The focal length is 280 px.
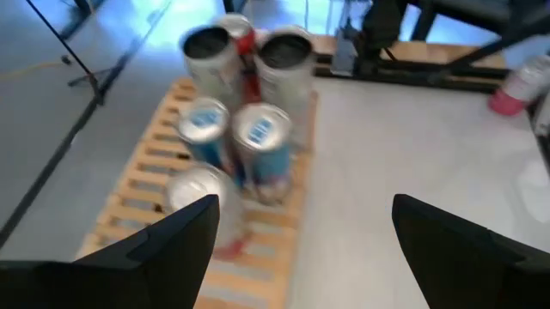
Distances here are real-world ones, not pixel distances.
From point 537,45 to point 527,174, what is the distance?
1.396 ft

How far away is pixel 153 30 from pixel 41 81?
875 mm

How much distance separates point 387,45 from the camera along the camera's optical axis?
60.0 centimetres

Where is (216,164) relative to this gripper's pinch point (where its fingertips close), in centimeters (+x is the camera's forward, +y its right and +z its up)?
(16.7, -7.0, 1.2)

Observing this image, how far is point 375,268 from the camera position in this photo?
464 mm

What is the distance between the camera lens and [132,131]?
1662mm

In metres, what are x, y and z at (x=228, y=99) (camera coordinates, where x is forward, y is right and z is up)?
(0.312, -0.055, 0.064)

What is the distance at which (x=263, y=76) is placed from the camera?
278 millimetres

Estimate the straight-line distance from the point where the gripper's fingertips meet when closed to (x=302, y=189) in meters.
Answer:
0.26

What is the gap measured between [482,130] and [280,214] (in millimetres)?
524

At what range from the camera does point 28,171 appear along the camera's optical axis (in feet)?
5.10

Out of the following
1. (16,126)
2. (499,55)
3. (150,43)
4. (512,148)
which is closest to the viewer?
(512,148)

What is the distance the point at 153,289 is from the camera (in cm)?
6.4

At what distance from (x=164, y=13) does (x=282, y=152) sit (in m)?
2.61

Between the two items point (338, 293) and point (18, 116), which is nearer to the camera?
point (338, 293)

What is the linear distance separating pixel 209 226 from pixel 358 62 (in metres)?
0.68

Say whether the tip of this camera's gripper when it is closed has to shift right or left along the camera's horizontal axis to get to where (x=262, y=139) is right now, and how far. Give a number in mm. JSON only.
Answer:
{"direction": "left", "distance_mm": 23}

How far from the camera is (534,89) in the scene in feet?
1.78

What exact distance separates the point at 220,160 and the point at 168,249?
0.686 feet

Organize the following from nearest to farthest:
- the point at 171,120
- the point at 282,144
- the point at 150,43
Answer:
the point at 282,144, the point at 171,120, the point at 150,43

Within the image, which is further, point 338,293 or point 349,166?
point 349,166

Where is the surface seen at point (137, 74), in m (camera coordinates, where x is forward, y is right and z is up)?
(1.934, -0.976, 0.583)

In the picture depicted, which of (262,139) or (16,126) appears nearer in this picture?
(262,139)

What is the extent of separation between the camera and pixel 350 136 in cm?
60.7

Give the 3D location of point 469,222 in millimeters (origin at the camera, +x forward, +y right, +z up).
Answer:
(77, 54, -18)

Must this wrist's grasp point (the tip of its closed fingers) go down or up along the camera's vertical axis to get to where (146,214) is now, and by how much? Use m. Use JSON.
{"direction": "down", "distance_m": 0.053}

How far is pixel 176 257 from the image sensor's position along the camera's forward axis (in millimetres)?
74
